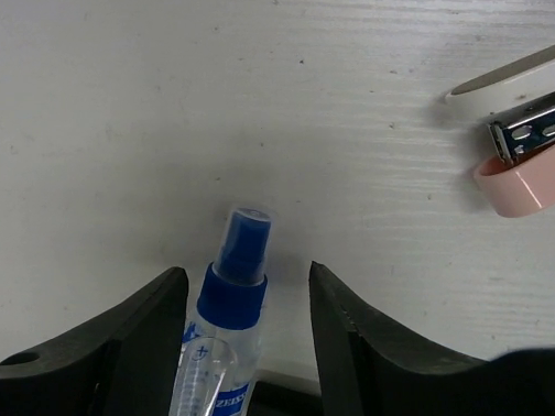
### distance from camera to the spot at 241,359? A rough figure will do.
approx. 0.15 m

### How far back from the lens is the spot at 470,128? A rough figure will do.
approx. 0.15 m

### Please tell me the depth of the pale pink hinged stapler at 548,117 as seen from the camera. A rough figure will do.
approx. 0.12 m

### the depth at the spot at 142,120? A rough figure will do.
approx. 0.16 m

